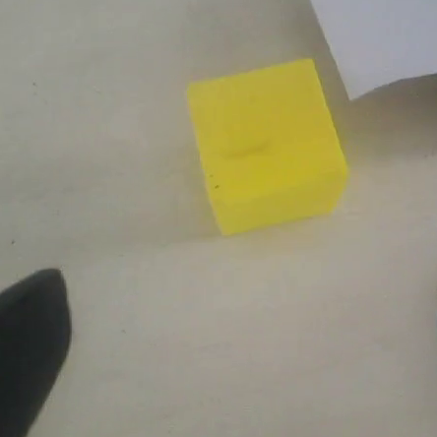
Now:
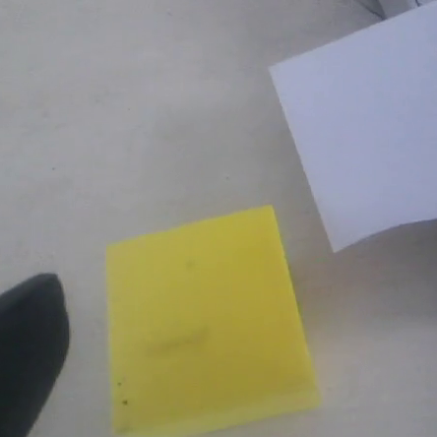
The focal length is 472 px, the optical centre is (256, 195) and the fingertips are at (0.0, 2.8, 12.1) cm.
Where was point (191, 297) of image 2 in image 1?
[256, 121]
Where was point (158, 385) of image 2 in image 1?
[239, 175]
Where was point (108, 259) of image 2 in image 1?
[191, 95]
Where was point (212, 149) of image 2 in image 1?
[238, 28]
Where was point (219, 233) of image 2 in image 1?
[273, 78]
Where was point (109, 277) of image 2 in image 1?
[193, 108]
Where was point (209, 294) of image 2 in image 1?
[269, 119]
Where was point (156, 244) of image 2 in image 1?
[226, 85]
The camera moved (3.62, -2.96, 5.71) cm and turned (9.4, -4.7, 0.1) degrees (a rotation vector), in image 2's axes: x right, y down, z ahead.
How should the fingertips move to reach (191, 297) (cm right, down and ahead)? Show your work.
Match in image 1: (256, 121)
Lens distortion: small
Corrected for the turn = (256, 121) rotated by (-9.4, 4.7, -0.1) degrees = (295, 199)
Parallax in x = 295 − 191 = 104 px
Pixels from centre = 295 − 256 = 39 px
Depth = (focal length × move right − pixels from centre × move ahead) / parallax = (472 × 3.62 − 39 × 5.71) / 104 = (1708.64 − 222.69) / 104 = 1485.95 / 104 = 14.3 cm
Right of the camera = (x − centre x) × depth / focal length = (191 − 256) × 14.3 / 472 = -2.0 cm
Down from the camera = (y − centre y) × depth / focal length = (297 − 195) × 14.3 / 472 = 3.1 cm
From the fingertips = (right, down, depth) − fingertips = (-2.0, 3.1, 14.3) − (0.0, 2.8, 12.1) = (-2.0, 0.3, 2.2) cm
Would closing now pinch that exact spot? no
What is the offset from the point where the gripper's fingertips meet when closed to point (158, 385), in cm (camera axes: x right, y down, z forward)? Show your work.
Match in image 1: (239, 175)
Lens distortion: small
Corrected for the turn = (239, 175) rotated by (-9.4, 4.7, -0.1) degrees = (278, 253)
Parallax in y = 253 − 385 = -132 px
Pixels from centre = 253 − 195 = 58 px
Depth = (focal length × move down − pixels from centre × move ahead) / parallax = (472 × (-2.96) − 58 × 5.71) / (-132) = (-1397.12 − 331.18) / (-132) = -1728.3 / (-132) = 13.1 cm
Right of the camera = (x − centre x) × depth / focal length = (158 − 256) × 13.1 / 472 = -2.7 cm
Down from the camera = (y − centre y) × depth / focal length = (385 − 195) × 13.1 / 472 = 5.3 cm
From the fingertips = (right, down, depth) − fingertips = (-2.7, 5.3, 13.1) − (0.0, 2.8, 12.1) = (-2.7, 2.5, 1.0) cm
Would closing now pinch that exact spot? no
